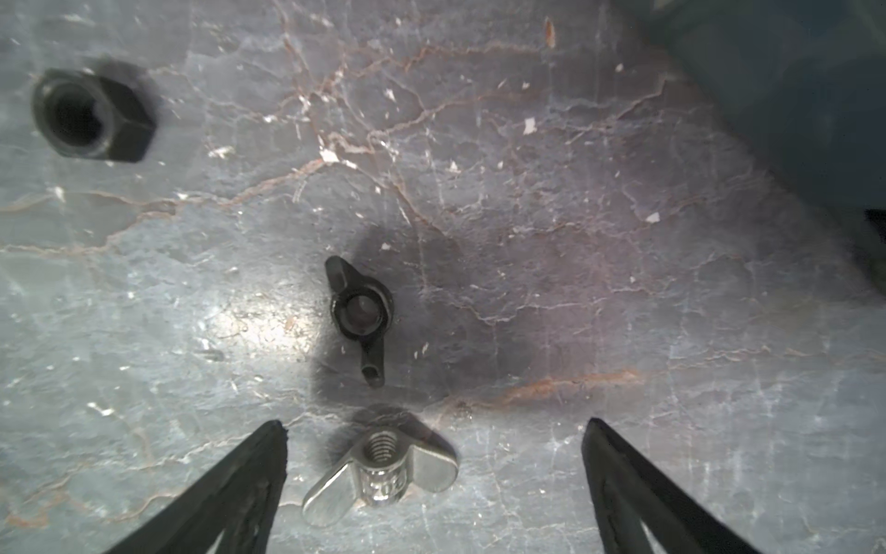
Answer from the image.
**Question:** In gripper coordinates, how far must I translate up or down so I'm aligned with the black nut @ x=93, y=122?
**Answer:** Up 8.3 cm.

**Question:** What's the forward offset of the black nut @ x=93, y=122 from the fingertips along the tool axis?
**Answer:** 3.2 cm.

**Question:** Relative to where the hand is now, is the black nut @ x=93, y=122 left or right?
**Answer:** Left.

